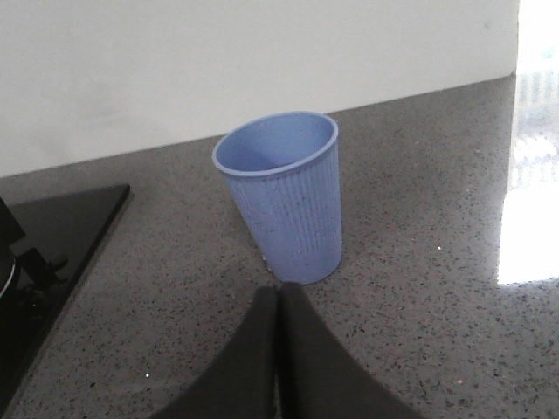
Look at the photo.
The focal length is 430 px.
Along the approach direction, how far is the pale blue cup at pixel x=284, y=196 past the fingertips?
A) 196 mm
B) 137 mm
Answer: B
